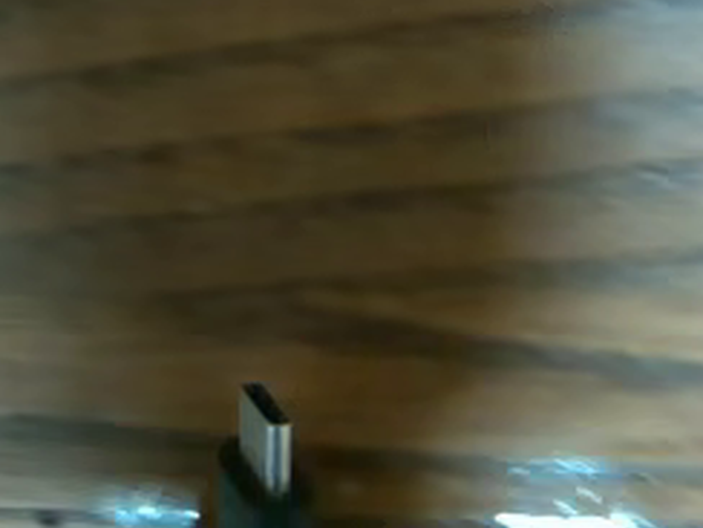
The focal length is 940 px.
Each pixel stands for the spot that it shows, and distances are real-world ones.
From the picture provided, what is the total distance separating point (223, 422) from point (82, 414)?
0.014m

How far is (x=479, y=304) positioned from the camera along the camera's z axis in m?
0.086

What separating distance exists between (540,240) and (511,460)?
0.022 metres

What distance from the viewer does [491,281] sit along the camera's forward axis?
0.085 m

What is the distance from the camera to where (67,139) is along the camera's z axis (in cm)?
8.3

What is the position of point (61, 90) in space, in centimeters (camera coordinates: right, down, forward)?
(-2.6, -1.5, 8.1)

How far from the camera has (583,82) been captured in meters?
0.080

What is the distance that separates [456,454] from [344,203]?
0.027 meters

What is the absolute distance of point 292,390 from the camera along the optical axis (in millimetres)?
89

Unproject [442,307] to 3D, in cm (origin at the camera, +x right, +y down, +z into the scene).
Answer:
(0.8, 0.4, 8.6)

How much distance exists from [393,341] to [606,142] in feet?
0.084

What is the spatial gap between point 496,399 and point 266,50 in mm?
38

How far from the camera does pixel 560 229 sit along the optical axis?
84mm

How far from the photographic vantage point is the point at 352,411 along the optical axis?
0.294 feet

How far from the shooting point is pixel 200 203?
8.4 centimetres

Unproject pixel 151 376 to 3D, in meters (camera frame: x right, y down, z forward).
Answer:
(-0.019, 0.011, 0.089)

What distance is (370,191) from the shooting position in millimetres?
83
